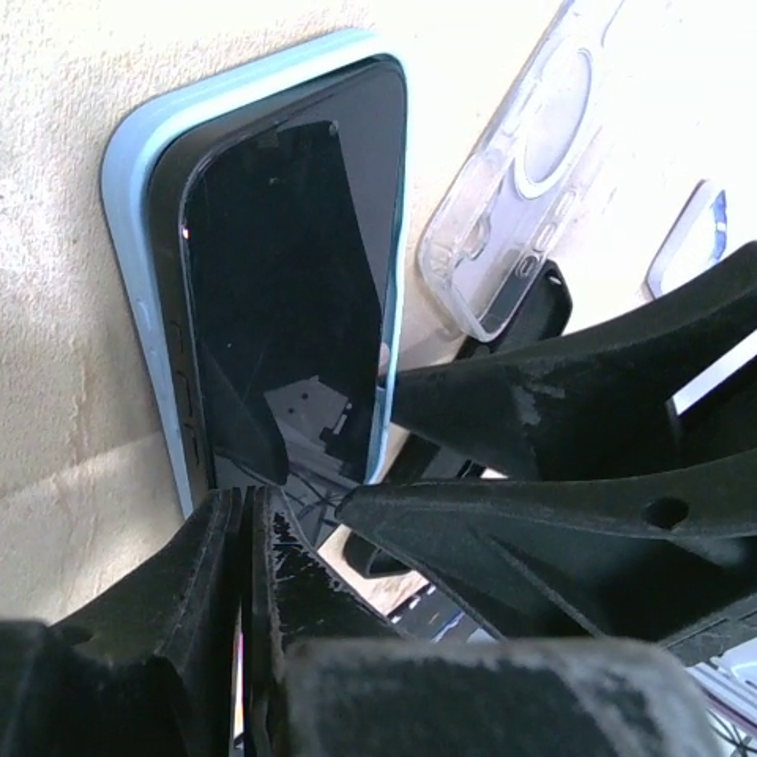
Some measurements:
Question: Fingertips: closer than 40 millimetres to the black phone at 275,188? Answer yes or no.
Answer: no

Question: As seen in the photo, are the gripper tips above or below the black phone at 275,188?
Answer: Below.

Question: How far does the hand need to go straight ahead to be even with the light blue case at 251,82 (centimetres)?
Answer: 4.3 centimetres.

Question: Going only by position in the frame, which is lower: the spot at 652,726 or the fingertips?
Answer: The spot at 652,726.

